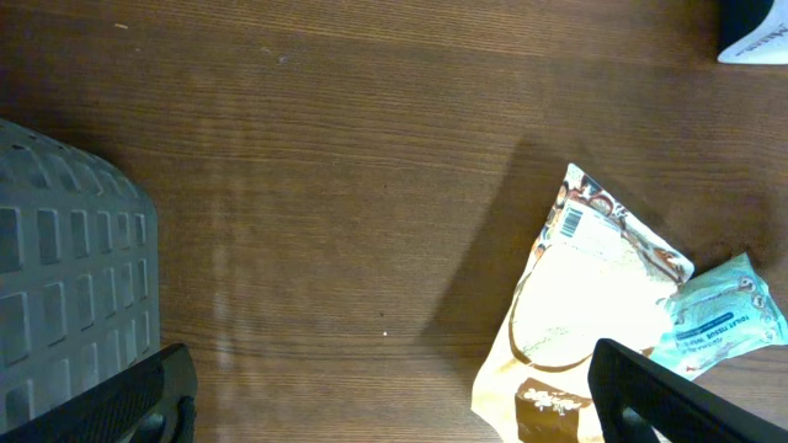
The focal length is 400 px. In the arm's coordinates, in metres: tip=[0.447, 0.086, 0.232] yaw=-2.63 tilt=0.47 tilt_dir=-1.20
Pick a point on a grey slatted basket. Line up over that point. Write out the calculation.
Grey slatted basket: at (62, 283)
Going straight down, the gripper lands at: (374, 263)
Offset right in the image ≈ -0.162 m
Offset up in the image ≈ 0.002 m
Image right, in the arm's axes = (cos(yaw), sin(yaw)) = (cos(-2.63), sin(-2.63)) = (-0.872, -0.490)
Image up, in the arm's axes = (-sin(yaw), cos(yaw)) = (0.490, -0.872)
Move = offset right × image right + offset up × image up = -0.162 × (-0.872, -0.490) + 0.002 × (0.490, -0.872) = (0.142, 0.078) m
Goal = tip + move = (0.447, 0.086) + (0.142, 0.078) = (0.589, 0.164) m
Length of the move = √(0.142² + 0.078²) = 0.162 m
Lined up before the move (within 0.02 m)? 0.162 ≥ 0.02, so no
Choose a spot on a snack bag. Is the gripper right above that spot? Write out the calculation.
Snack bag: at (591, 295)
Going straight down, the gripper lands at: (374, 263)
Offset right in the image ≈ 0.173 m
Offset up in the image ≈ -0.023 m
Image right, in the arm's axes = (cos(yaw), sin(yaw)) = (cos(-2.63), sin(-2.63)) = (-0.872, -0.490)
Image up, in the arm's axes = (-sin(yaw), cos(yaw)) = (0.490, -0.872)
Move = offset right × image right + offset up × image up = 0.173 × (-0.872, -0.490) + (-0.023) × (0.490, -0.872) = (-0.162, -0.065) m
Goal = tip + move = (0.447, 0.086) + (-0.162, -0.065) = (0.285, 0.021) m
Length of the move = √((-0.162)² + (-0.065)²) = 0.175 m
Lined up (within 0.02 m)? 0.175 ≥ 0.02, so no
